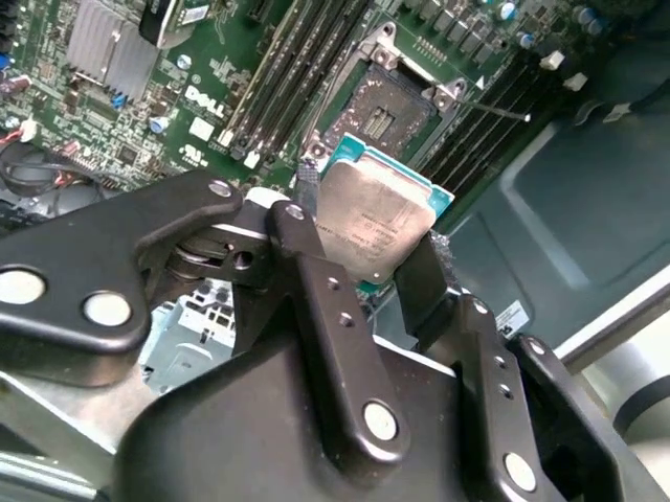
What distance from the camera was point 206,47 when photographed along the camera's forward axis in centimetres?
24.8

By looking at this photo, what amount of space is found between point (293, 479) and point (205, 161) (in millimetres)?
263

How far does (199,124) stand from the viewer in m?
0.274

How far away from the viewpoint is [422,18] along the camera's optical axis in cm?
23.5

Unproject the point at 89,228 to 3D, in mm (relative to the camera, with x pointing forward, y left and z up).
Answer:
(72, 42, 4)

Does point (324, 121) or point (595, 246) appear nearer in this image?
point (595, 246)

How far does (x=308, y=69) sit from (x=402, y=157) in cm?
8.4

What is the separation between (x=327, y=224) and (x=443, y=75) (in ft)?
0.530

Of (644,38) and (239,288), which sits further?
(644,38)

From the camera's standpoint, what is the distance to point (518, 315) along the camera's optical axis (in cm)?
21.3

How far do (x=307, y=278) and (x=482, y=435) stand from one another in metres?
0.043

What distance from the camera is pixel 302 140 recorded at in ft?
0.904

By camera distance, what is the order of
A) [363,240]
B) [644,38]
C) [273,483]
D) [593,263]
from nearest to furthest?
1. [273,483]
2. [363,240]
3. [593,263]
4. [644,38]

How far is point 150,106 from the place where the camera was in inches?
10.53

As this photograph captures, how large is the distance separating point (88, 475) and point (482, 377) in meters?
0.071

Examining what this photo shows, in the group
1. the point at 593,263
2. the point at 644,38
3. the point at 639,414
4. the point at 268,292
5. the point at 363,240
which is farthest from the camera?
the point at 639,414

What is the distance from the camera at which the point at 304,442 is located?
0.061 meters

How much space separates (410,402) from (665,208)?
163 mm

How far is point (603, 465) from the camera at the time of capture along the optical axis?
0.275 feet

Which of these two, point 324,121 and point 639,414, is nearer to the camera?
point 324,121

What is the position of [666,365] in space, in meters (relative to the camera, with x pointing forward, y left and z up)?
(0.295, -0.239, -0.084)

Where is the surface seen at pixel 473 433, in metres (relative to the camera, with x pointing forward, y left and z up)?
(0.074, -0.025, -0.033)

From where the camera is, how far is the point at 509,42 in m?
0.242
